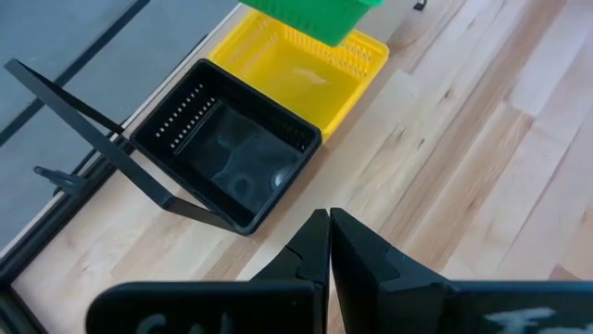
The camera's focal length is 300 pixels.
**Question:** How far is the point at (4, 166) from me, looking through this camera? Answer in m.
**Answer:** 1.469

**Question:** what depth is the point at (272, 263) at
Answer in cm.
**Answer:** 6.6

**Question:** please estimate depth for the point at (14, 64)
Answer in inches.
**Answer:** 9.7

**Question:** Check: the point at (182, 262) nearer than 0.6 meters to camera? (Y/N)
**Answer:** Y

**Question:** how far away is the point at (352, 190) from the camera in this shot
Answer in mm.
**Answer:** 364

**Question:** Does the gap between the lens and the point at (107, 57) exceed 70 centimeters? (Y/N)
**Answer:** Y

